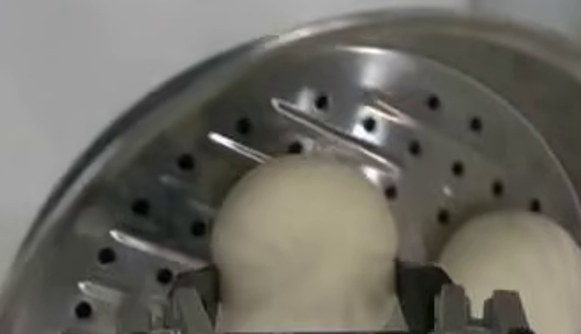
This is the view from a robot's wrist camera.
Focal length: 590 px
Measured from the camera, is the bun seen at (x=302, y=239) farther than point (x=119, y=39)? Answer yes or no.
No
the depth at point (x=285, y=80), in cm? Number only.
24.1
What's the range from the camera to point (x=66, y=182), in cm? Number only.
21.1
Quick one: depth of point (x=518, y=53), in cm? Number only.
20.8
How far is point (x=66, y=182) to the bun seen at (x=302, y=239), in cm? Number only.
9.0
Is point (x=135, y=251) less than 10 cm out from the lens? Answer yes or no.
No
